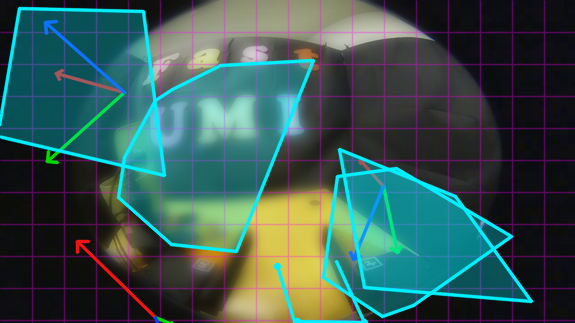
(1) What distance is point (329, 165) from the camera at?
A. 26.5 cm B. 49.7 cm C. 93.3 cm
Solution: C
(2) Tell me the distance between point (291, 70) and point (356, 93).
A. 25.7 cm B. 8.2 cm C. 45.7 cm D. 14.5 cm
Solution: C
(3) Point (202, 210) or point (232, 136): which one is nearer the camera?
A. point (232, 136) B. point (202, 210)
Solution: B
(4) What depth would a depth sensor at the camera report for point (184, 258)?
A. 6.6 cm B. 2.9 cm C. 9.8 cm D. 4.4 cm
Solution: A
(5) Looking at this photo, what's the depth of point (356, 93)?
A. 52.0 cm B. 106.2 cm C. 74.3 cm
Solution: C
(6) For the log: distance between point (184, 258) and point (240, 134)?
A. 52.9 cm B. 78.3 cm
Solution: B
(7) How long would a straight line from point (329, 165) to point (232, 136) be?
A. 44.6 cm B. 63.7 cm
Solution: B
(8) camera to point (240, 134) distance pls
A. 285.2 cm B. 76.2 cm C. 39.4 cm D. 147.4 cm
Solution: B
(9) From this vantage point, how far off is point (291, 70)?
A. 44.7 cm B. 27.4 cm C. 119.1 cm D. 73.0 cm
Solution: D
